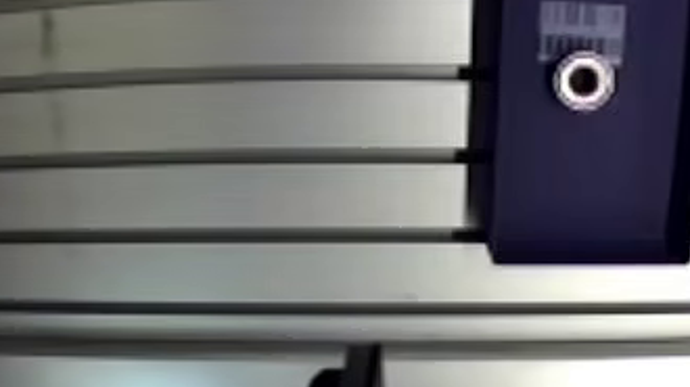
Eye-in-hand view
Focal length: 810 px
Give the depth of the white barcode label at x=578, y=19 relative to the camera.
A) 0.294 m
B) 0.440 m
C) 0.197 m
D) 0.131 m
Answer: B)
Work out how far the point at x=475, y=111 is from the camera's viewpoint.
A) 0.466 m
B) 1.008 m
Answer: A)
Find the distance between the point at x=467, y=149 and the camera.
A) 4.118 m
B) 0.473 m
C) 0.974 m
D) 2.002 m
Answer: B)
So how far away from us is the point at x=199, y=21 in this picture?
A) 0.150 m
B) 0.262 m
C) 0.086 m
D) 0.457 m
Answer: D)
